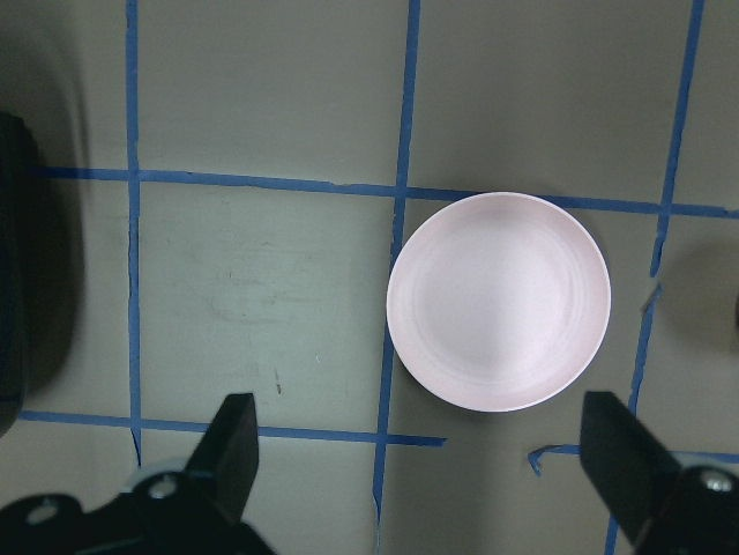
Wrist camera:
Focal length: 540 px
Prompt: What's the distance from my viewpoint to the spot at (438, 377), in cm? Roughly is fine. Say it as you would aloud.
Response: fifty centimetres

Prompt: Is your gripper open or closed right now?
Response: Your gripper is open, with its two fingers spread apart.

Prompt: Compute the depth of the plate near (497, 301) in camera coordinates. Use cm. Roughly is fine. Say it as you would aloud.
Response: fifty centimetres

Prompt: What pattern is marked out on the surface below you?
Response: Blue lines that look like tape form a grid on the surface.

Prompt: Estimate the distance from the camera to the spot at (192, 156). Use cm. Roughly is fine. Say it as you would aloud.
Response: forty-eight centimetres

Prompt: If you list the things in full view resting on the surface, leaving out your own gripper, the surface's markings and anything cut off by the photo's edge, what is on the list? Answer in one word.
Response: Dish

